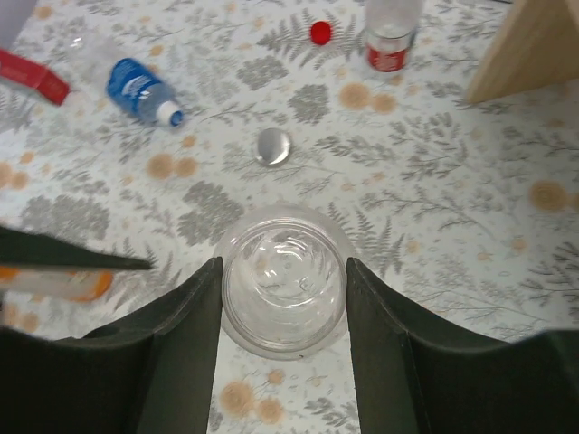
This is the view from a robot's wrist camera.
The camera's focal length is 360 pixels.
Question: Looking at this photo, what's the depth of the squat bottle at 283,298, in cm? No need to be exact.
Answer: 15 centimetres.

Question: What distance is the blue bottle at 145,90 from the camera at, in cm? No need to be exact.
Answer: 47 centimetres.

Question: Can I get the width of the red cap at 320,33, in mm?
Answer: 32 millimetres.

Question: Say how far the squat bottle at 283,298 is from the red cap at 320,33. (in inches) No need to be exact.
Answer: 18 inches.

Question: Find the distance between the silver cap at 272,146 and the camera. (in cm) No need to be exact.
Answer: 48 centimetres.

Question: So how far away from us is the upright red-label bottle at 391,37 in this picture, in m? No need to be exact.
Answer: 0.39 metres.

